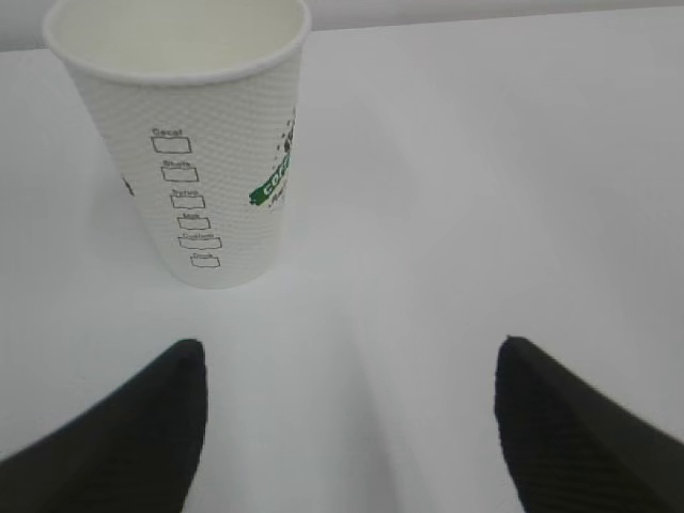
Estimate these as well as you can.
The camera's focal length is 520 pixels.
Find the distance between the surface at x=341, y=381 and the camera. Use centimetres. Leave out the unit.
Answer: 21.8
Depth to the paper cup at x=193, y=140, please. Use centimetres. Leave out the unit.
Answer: 17.5
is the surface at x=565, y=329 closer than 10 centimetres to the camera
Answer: no
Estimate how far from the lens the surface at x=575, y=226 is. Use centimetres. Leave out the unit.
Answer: 28.9
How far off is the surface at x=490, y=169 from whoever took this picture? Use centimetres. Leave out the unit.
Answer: 32.1
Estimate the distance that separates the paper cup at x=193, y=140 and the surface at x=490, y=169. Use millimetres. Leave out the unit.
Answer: 202
